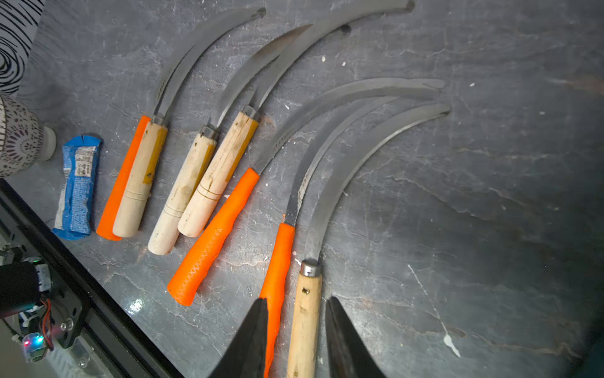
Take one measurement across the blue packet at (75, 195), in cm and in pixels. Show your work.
Physical size ≈ 13.3 cm
Edge pixels: (70, 239), (83, 135)
Apparent size = √((83 - 70)² + (239 - 135)²) = 105 px
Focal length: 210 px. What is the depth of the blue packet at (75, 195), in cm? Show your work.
Distance = focal length · physical size / apparent size = 210 · 13.3 / 105 = 26.6 cm
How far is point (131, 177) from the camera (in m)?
0.237
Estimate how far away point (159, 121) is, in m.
0.241
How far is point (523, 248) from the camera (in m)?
0.146
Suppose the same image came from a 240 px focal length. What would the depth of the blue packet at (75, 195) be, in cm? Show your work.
Distance = focal length · physical size / apparent size = 240 · 13.3 / 105 = 30.4 cm
